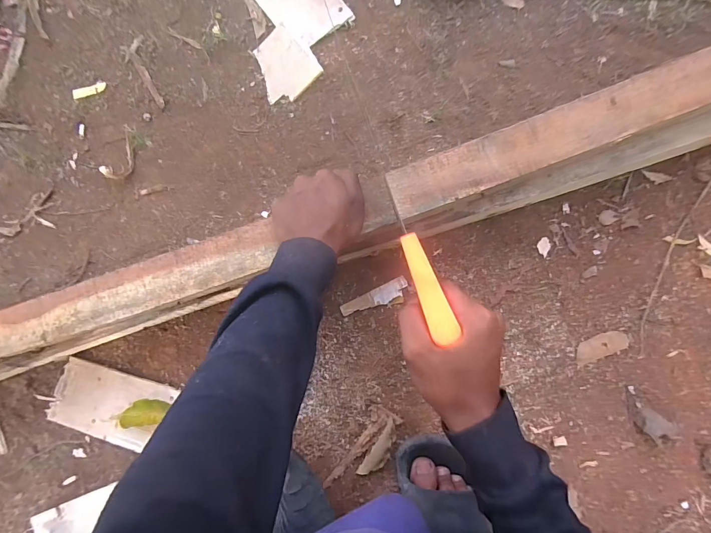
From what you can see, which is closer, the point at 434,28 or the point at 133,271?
the point at 133,271

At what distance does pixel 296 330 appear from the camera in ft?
1.024

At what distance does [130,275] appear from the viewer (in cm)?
43.8

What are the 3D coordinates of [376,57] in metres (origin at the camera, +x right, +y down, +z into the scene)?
(0.030, -0.301, 0.523)

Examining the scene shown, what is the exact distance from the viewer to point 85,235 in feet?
1.873

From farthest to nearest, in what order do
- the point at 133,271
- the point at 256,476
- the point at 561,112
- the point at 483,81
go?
the point at 483,81 → the point at 133,271 → the point at 561,112 → the point at 256,476

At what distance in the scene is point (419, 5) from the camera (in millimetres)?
517

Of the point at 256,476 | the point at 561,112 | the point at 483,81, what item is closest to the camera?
the point at 256,476

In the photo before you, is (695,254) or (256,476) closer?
(256,476)

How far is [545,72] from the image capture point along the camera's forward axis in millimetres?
491

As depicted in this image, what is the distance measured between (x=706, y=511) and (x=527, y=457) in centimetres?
34.2

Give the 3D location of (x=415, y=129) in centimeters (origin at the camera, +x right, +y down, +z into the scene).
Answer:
(8.5, -19.2, 50.9)

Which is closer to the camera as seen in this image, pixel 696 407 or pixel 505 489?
pixel 505 489

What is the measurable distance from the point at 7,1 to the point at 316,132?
57.5 cm

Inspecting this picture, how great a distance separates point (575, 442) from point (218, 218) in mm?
568

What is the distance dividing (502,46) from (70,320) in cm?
66.3

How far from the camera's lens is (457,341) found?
0.272 metres

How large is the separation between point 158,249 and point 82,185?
173 millimetres

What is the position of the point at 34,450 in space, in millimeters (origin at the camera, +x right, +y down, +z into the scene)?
(-482, 275, 545)

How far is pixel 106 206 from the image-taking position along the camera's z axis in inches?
22.35

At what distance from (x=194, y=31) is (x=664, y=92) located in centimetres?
62.9

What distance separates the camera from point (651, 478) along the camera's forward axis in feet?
1.435

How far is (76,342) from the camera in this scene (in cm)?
51.4
